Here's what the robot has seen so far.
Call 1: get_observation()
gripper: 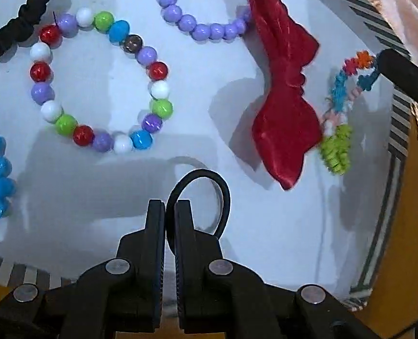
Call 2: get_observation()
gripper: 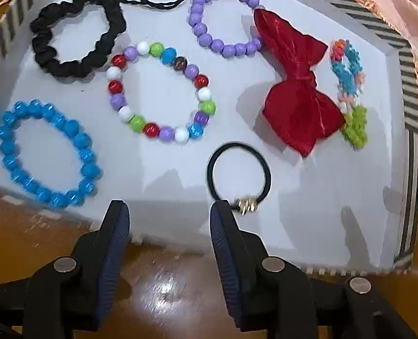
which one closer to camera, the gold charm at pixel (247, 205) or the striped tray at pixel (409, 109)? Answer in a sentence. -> When the gold charm at pixel (247, 205) and the striped tray at pixel (409, 109) are compared by distance to the camera, the closer is the gold charm.
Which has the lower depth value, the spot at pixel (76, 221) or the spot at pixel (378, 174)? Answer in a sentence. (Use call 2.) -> Depth-wise, of the spot at pixel (76, 221) and the spot at pixel (378, 174), the nearer is the spot at pixel (76, 221).
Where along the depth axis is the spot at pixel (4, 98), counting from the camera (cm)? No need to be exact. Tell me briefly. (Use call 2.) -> The spot at pixel (4, 98) sits 14cm from the camera.
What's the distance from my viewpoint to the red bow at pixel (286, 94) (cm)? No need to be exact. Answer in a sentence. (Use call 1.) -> The picture puts the red bow at pixel (286, 94) at a depth of 15cm.
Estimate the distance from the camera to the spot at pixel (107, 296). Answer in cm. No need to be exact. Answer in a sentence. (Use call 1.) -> The spot at pixel (107, 296) appears at a camera distance of 7cm.
